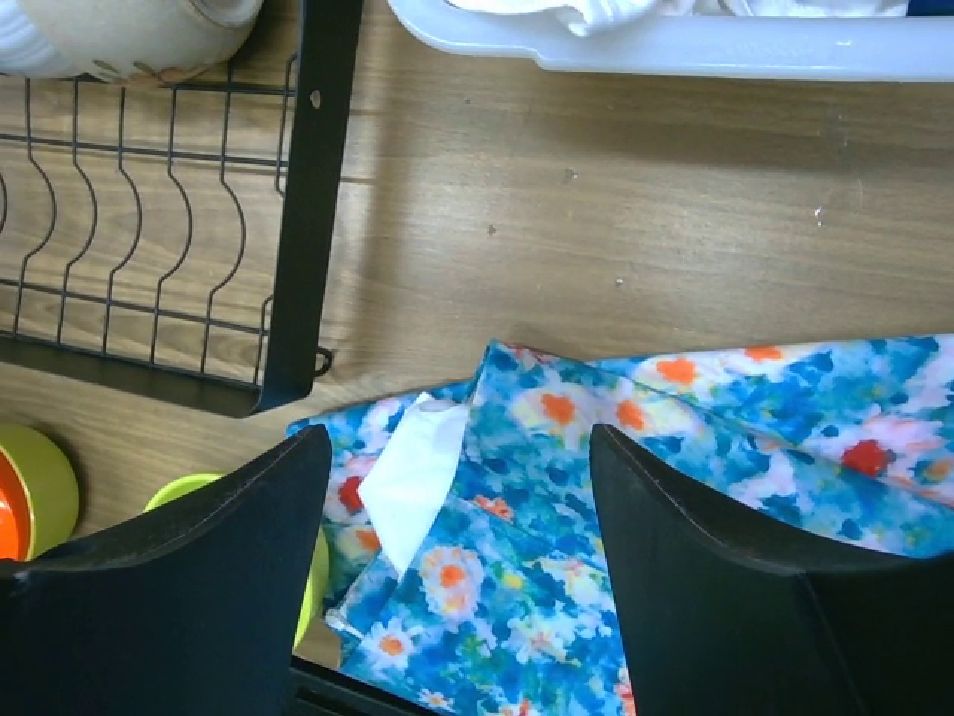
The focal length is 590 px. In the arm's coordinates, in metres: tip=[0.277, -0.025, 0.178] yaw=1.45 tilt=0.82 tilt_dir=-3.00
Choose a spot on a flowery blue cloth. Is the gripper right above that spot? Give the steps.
Flowery blue cloth: at (829, 436)
Spot straight below the gripper: (544, 377)
Offset right in the picture ≈ 0.132 m
Offset up in the picture ≈ -0.028 m
Picture right, in the arm's axes = (cos(yaw), sin(yaw)) = (cos(1.45), sin(1.45)) = (0.121, 0.993)
Picture up, in the arm's axes = (-sin(yaw), cos(yaw)) = (-0.993, 0.121)
Move = offset right · picture right + offset up · picture up = 0.132 · (0.121, 0.993) + (-0.028) · (-0.993, 0.121) = (0.044, 0.128) m
Goal = tip + move = (0.277, -0.025) + (0.044, 0.128) = (0.321, 0.103) m
Length of the move = √(0.044² + 0.128²) = 0.135 m
Lined up (within 0.02 m)? 0.135 ≥ 0.02, so no
